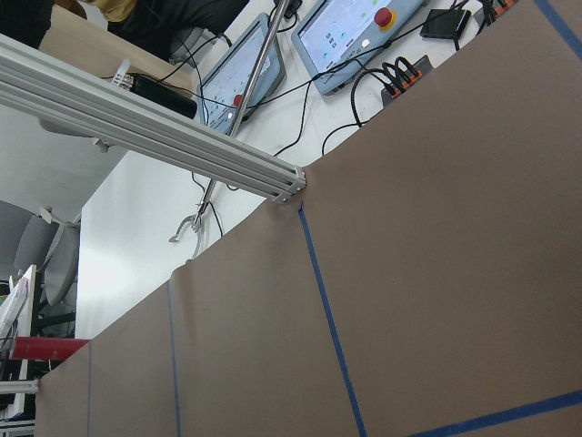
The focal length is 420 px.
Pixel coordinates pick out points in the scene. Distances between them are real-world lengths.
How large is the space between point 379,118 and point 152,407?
0.701m

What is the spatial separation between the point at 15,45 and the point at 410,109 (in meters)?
0.450

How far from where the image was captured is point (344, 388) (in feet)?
1.758

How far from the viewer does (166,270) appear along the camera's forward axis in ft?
3.692

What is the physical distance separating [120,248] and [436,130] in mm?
1142

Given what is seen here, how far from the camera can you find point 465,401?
1.410 feet

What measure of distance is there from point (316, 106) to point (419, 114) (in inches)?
13.32

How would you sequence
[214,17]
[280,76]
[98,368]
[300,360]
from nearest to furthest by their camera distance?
[300,360]
[280,76]
[98,368]
[214,17]

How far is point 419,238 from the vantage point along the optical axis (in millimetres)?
508

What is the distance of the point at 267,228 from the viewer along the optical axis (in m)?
0.711

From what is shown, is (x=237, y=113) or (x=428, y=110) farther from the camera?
(x=237, y=113)

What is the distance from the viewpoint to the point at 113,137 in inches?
19.39

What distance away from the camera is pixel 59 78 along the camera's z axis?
1.359ft

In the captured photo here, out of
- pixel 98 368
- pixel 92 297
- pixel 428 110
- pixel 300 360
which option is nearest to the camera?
pixel 428 110

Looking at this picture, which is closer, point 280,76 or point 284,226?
point 284,226

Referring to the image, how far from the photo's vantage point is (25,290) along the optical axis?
81.55 inches

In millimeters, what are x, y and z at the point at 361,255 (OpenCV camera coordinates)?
(93, 51, 563)

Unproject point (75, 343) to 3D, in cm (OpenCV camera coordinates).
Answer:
(-67.1, 39.1, 129.8)

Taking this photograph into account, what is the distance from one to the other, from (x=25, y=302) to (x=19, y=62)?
2.011m

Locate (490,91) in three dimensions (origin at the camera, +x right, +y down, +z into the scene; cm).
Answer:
(22.9, -14.5, 48.6)

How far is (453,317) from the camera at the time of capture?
1.502 ft

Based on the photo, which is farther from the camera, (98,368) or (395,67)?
(98,368)

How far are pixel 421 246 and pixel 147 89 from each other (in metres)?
0.904
